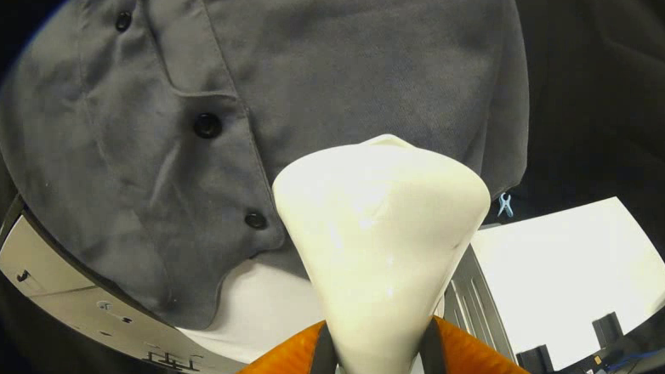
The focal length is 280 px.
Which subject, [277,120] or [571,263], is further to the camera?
[571,263]

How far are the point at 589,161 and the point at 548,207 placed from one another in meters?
0.304

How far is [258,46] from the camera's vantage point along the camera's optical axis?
13.0 centimetres

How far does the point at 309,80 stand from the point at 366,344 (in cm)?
15.5

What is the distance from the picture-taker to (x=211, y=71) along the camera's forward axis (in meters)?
0.136

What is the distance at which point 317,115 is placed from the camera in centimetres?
15.4

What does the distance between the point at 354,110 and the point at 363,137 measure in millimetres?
20

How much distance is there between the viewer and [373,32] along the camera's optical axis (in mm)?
124

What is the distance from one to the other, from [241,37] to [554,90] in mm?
949

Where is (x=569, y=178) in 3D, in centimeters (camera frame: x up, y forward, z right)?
(6.5, 76.4, 86.9)

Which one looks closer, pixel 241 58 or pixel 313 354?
pixel 313 354

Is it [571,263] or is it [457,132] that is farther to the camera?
[571,263]

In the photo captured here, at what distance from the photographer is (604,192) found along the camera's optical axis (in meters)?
0.667

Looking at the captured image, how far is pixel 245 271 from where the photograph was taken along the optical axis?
225 mm

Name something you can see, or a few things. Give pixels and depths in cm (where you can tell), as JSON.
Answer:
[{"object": "cream-white garment steamer", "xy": [378, 235]}, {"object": "grey button-up shirt", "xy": [304, 48], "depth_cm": 13.2}, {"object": "white panel", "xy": [74, 295]}, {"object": "black booth wall", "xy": [635, 91]}, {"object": "white table", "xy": [567, 269], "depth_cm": 38.7}]

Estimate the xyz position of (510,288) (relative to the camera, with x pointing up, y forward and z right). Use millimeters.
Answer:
(-210, 400, 320)

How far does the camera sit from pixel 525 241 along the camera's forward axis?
469 mm

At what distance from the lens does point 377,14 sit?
114 millimetres
